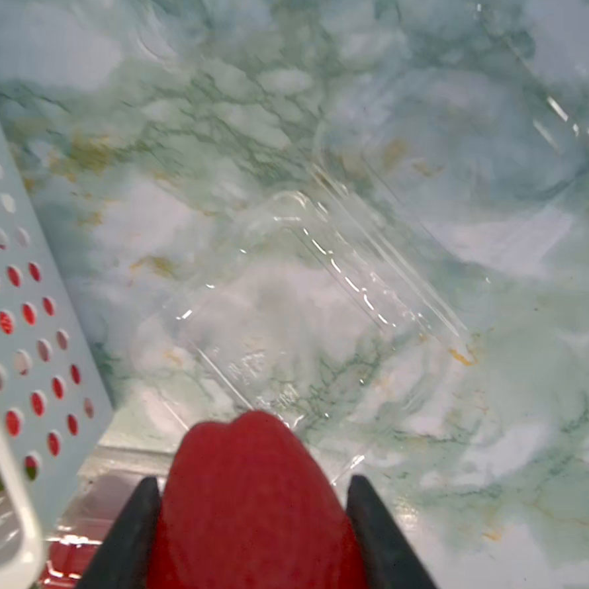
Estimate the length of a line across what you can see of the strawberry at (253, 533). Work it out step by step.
True size ~ 3.3 cm
Opposite edges: (155, 533), (353, 533)
Size in the image = 353 - 155 = 198 px
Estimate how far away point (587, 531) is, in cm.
20.7
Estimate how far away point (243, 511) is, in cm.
7.1
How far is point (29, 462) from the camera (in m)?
0.14
